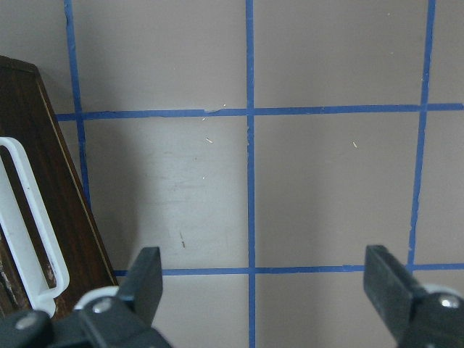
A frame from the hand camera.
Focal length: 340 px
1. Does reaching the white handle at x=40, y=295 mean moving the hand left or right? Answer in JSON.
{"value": "left"}
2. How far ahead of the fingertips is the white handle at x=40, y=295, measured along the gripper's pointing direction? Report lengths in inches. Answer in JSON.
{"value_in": 5.7}
